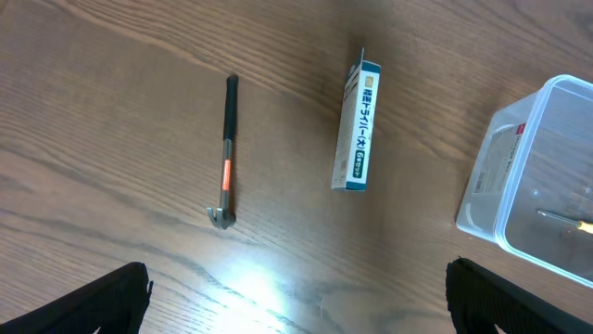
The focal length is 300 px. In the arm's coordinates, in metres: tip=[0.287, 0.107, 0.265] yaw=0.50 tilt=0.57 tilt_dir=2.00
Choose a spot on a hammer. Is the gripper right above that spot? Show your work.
Hammer: at (223, 219)
Spot straight below the gripper: (288, 220)
Offset right in the image ≈ -0.068 m
Offset up in the image ≈ 0.004 m
Image right, in the arm's axes = (cos(yaw), sin(yaw)) = (cos(0.50), sin(0.50)) = (0.878, 0.479)
Image up, in the arm's axes = (-sin(yaw), cos(yaw)) = (-0.479, 0.878)
Move = offset right × image right + offset up × image up = -0.068 × (0.878, 0.479) + 0.004 × (-0.479, 0.878) = (-0.062, -0.029) m
Target = tip + move = (0.287, 0.107) + (-0.062, -0.029) = (0.225, 0.078) m
Length of the move = √((-0.062)² + (-0.029)²) = 0.068 m
Lined up (within 0.02 m)? 0.068 ≥ 0.02, so no
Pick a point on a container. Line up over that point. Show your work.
Container: at (532, 174)
Spot straight below the gripper: (288, 220)
Offset right in the image ≈ 0.314 m
Offset up in the image ≈ 0.060 m
Image right, in the arm's axes = (cos(yaw), sin(yaw)) = (cos(0.50), sin(0.50)) = (0.878, 0.479)
Image up, in the arm's axes = (-sin(yaw), cos(yaw)) = (-0.479, 0.878)
Move = offset right × image right + offset up × image up = 0.314 × (0.878, 0.479) + 0.060 × (-0.479, 0.878) = (0.247, 0.203) m
Target = tip + move = (0.287, 0.107) + (0.247, 0.203) = (0.534, 0.310) m
Length of the move = √(0.247² + 0.203²) = 0.320 m
Lined up before the move (within 0.02 m)? 0.320 ≥ 0.02, so no
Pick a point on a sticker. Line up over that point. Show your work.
Sticker: at (505, 139)
Spot straight below the gripper: (288, 220)
Offset right in the image ≈ 0.243 m
Offset up in the image ≈ 0.094 m
Image right, in the arm's axes = (cos(yaw), sin(yaw)) = (cos(0.50), sin(0.50)) = (0.878, 0.479)
Image up, in the arm's axes = (-sin(yaw), cos(yaw)) = (-0.479, 0.878)
Move = offset right × image right + offset up × image up = 0.243 × (0.878, 0.479) + 0.094 × (-0.479, 0.878) = (0.168, 0.199) m
Target = tip + move = (0.287, 0.107) + (0.168, 0.199) = (0.455, 0.306) m
Length of the move = √(0.168² + 0.199²) = 0.260 m
Lined up before the move (within 0.02 m)? 0.260 ≥ 0.02, so no
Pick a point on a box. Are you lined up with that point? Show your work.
Box: at (359, 101)
Spot straight below the gripper: (288, 220)
Offset right in the image ≈ 0.070 m
Offset up in the image ≈ 0.126 m
Image right, in the arm's axes = (cos(yaw), sin(yaw)) = (cos(0.50), sin(0.50)) = (0.878, 0.479)
Image up, in the arm's axes = (-sin(yaw), cos(yaw)) = (-0.479, 0.878)
Move = offset right × image right + offset up × image up = 0.070 × (0.878, 0.479) + 0.126 × (-0.479, 0.878) = (0.001, 0.144) m
Target = tip + move = (0.287, 0.107) + (0.001, 0.144) = (0.288, 0.251) m
Length of the move = √(0.001² + 0.144²) = 0.144 m
Lined up (within 0.02 m)? 0.144 ≥ 0.02, so no
